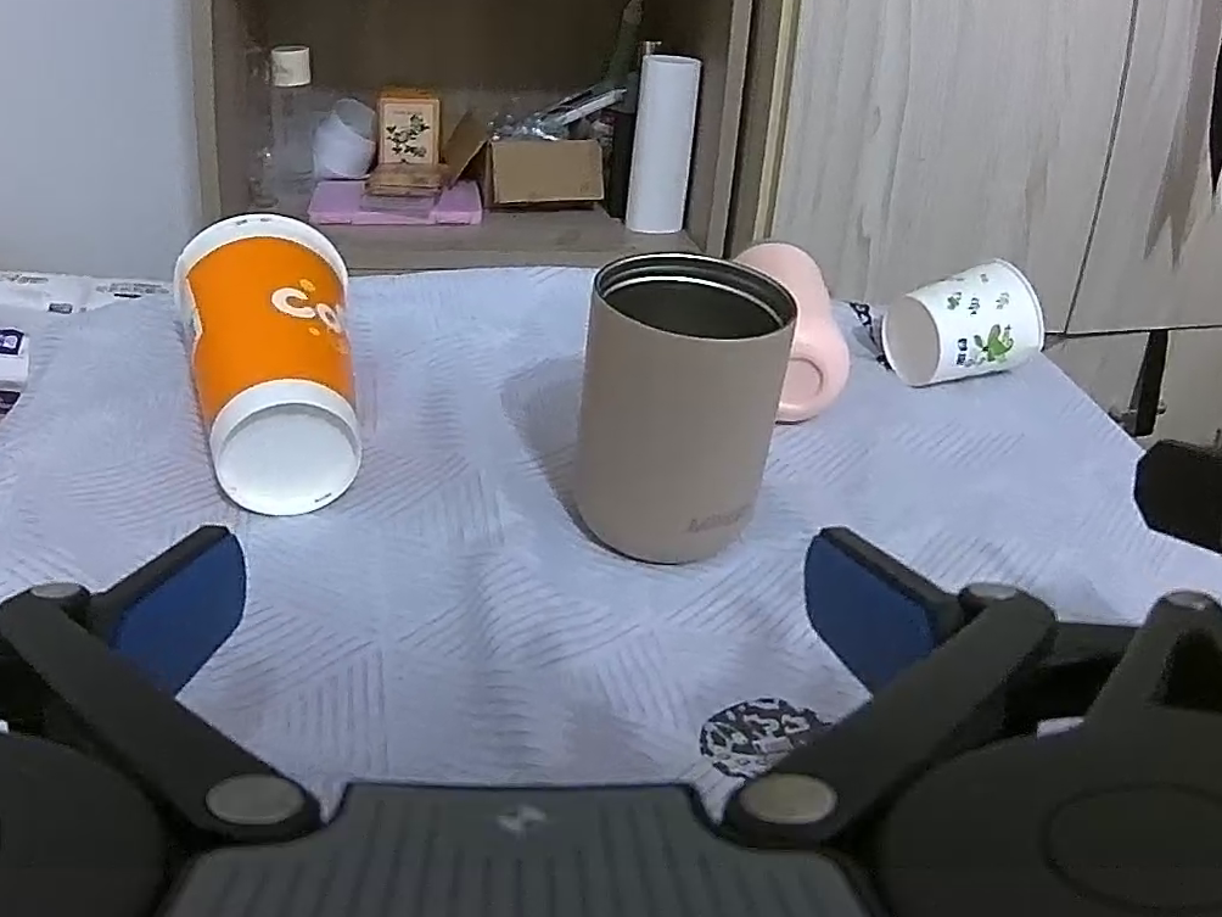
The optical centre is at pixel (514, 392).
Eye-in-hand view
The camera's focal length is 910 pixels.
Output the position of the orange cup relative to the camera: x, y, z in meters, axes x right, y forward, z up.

[-0.092, 0.337, -0.016]

